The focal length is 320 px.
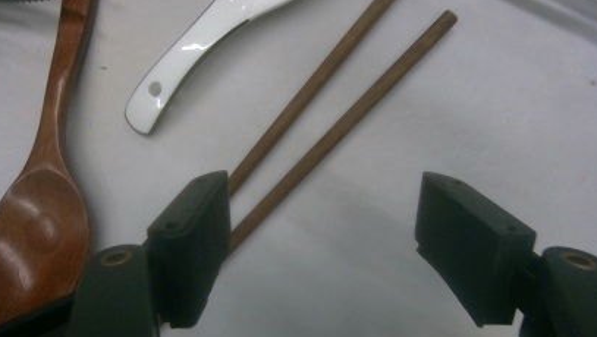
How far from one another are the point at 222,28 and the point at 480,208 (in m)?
0.125

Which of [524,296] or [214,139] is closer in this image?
[524,296]

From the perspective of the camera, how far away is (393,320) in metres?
0.130

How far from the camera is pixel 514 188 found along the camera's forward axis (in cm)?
13.7

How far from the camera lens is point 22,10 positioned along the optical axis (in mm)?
151

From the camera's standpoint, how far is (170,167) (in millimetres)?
139

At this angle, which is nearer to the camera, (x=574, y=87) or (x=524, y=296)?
(x=524, y=296)

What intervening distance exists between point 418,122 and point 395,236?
0.051 meters

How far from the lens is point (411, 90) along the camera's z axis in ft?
0.472

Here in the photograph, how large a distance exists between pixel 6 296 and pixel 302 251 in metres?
0.111

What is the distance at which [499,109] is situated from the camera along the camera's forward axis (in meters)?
0.142

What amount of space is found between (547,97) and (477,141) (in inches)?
1.51

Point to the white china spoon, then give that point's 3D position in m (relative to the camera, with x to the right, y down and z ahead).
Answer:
[204,44], at (-0.042, -0.055, 0.140)

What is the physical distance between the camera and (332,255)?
13.3 centimetres

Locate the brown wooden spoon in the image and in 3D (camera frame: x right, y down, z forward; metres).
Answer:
[43, 192], at (-0.101, 0.010, 0.124)

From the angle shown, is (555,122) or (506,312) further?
(555,122)

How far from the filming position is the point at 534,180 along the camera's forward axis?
13.7cm

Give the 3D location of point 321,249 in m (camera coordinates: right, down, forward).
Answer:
(0.010, 0.034, 0.134)

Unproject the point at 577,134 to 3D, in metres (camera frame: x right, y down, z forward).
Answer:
(0.122, -0.015, 0.140)
